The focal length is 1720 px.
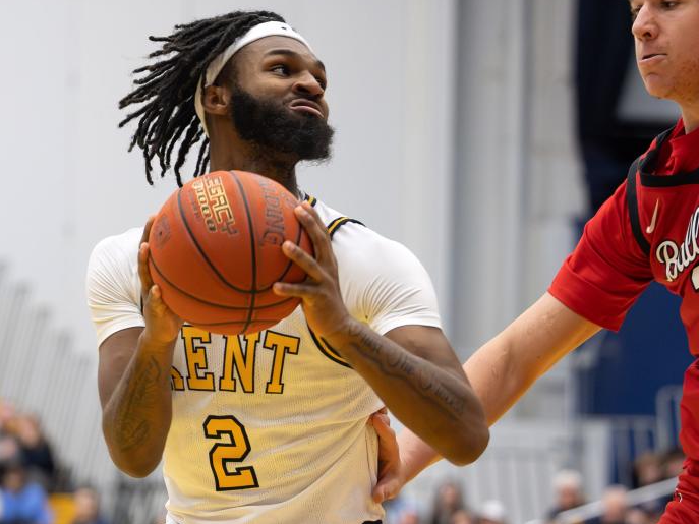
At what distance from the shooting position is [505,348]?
4.65 meters

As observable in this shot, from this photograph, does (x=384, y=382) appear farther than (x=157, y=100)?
No

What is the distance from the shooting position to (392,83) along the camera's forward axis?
71.6ft

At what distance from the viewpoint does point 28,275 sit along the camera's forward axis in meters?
21.3

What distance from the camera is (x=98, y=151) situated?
21.5m

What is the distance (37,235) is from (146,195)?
1.49 m

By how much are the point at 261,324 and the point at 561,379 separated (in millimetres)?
18171

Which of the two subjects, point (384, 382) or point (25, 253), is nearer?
point (384, 382)

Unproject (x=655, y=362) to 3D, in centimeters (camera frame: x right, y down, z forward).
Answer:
(371, 122, 2068)

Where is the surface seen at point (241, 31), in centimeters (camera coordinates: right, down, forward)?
(-28, -60, 452)

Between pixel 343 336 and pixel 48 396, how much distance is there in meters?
17.6

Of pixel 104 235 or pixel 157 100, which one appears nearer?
pixel 157 100

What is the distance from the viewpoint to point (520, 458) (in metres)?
20.8

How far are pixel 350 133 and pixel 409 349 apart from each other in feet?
58.8

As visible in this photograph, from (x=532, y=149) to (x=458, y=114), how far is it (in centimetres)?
109

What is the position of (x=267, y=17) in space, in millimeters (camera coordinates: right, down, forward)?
(-218, -647, 4593)

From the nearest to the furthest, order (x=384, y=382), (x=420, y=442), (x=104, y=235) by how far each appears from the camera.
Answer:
1. (x=384, y=382)
2. (x=420, y=442)
3. (x=104, y=235)

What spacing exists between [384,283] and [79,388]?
17.1m

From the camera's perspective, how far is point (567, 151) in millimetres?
22263

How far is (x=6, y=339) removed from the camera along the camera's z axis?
69.3ft

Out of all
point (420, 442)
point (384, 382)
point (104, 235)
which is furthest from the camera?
point (104, 235)

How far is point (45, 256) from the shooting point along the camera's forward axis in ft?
70.3

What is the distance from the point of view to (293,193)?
4310mm
